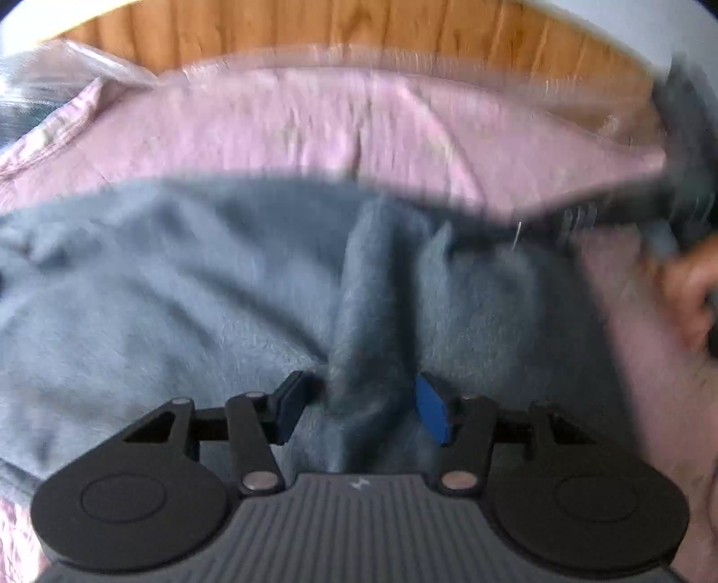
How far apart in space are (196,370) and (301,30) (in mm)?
543

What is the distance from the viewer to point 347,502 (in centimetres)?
5.4

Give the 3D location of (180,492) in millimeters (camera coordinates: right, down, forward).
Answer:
(-36, 35, 51)

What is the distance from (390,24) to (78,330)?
1.952 feet

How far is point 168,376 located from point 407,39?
59.8 centimetres

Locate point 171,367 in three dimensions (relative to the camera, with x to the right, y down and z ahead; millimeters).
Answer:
(-108, 32, 164)

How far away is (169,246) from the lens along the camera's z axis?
0.214 m

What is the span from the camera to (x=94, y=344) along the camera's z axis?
6.48 inches

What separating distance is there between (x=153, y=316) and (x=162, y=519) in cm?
16.9

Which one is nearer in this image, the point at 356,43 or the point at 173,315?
the point at 173,315

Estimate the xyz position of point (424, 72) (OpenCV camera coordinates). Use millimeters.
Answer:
(105, -418, 479)

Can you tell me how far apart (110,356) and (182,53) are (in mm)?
545

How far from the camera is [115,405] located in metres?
0.145

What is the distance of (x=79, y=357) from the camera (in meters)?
0.158

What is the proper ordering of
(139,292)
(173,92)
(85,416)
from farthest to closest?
(173,92) > (139,292) > (85,416)

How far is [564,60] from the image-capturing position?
432 millimetres

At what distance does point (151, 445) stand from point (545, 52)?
2.453 ft

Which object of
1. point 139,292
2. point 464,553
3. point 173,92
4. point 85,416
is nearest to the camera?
point 464,553

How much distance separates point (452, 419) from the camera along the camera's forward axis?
0.098 metres

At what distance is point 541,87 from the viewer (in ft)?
1.582

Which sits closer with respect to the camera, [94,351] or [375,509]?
[375,509]

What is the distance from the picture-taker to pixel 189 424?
7.8cm

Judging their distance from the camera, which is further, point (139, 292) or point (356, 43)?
point (356, 43)
